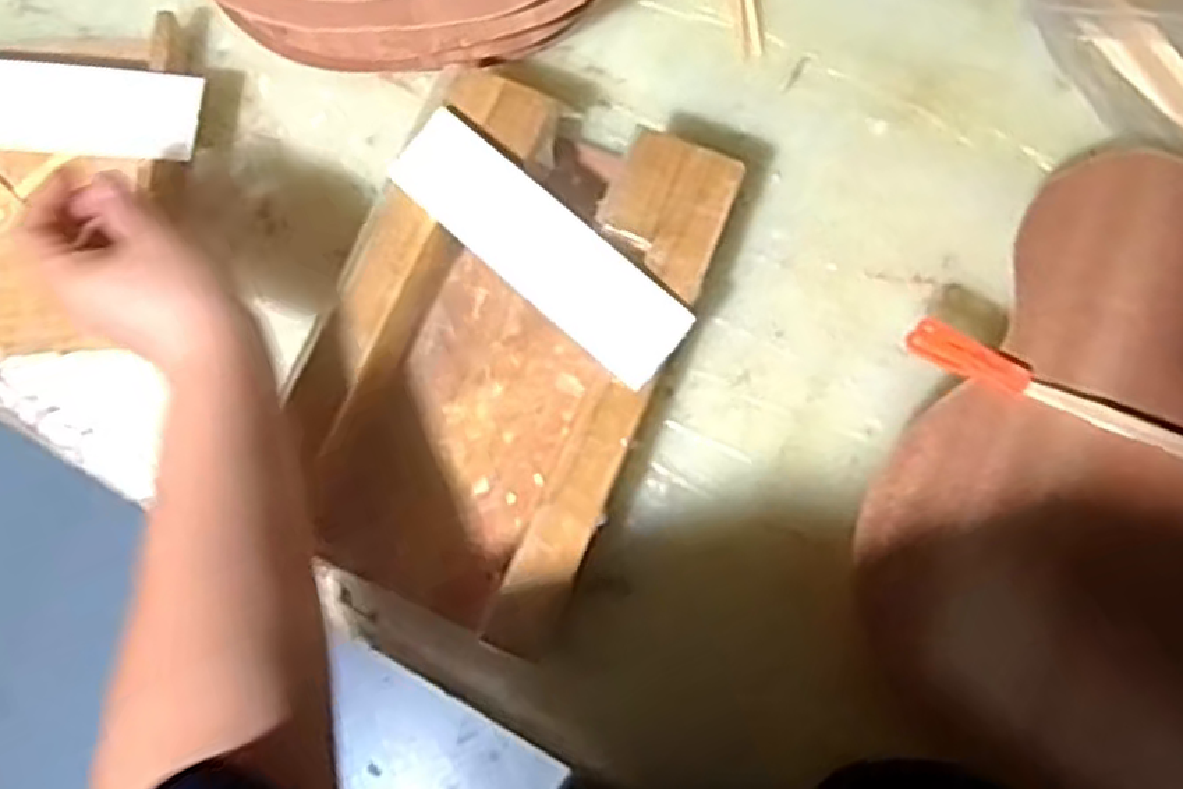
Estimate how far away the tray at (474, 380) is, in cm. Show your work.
Opposite edges: (651, 129), (444, 619)
Actual size ≈ 27.8 cm
Size in pixels = √((651 − 444)² + (619 − 129)²) = 532 px
Focal length ≈ 1000 px
Distance from the camera = focal length × actual size ÷ size in pixels = 1000 × 27.8 ÷ 532 = 52.3 cm
